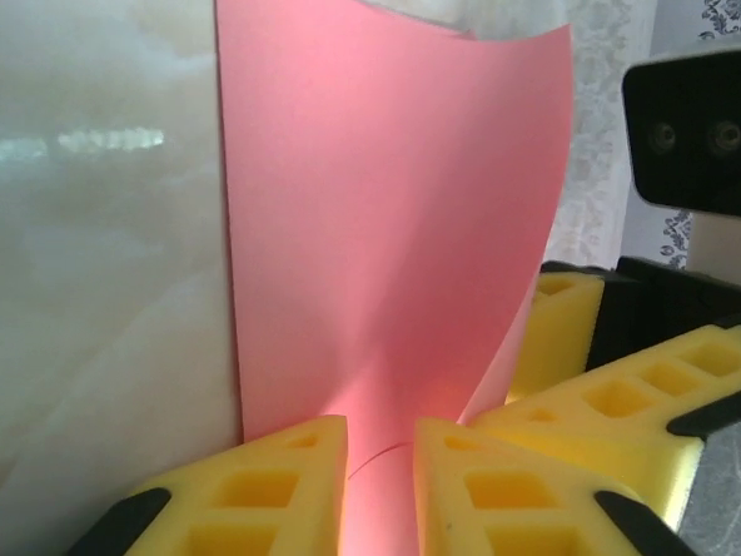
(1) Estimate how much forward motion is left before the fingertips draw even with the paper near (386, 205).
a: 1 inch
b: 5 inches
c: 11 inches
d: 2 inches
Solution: a: 1 inch
